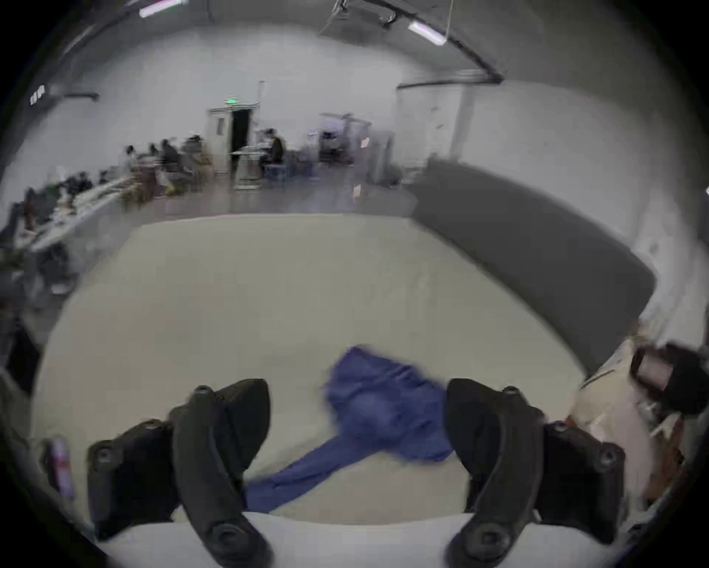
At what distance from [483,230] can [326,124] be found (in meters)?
6.681

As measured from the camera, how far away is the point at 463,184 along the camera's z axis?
1029mm

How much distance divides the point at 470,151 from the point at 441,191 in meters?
7.344

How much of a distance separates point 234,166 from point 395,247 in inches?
263.46

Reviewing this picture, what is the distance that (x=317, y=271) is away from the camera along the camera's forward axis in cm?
73.6

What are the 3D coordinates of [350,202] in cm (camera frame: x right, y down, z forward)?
(-7.3, -159.7, 387.5)

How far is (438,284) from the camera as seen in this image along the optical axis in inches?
31.14

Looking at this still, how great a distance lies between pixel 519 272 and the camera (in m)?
0.795

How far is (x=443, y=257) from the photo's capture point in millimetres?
1034

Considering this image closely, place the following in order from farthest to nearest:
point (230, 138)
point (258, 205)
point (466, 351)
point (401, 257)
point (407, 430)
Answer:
point (230, 138) > point (258, 205) > point (401, 257) > point (466, 351) > point (407, 430)

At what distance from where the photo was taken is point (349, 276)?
0.743 m

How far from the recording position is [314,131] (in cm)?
539.8

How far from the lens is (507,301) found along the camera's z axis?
2.564 ft

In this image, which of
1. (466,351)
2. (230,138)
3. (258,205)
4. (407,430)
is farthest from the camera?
(230,138)

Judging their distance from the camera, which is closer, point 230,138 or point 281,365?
point 281,365

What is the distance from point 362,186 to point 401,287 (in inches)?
226.66

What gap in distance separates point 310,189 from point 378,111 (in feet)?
14.331

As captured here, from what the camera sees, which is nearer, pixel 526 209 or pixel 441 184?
pixel 526 209

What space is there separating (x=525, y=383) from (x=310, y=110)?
7.419m

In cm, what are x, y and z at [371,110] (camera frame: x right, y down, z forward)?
(55.5, -583.1, 548.1)

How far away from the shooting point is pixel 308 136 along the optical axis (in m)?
5.421

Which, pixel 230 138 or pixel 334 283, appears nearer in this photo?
pixel 334 283

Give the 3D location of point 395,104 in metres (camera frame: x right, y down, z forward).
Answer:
(1.438, -6.316, 5.538)
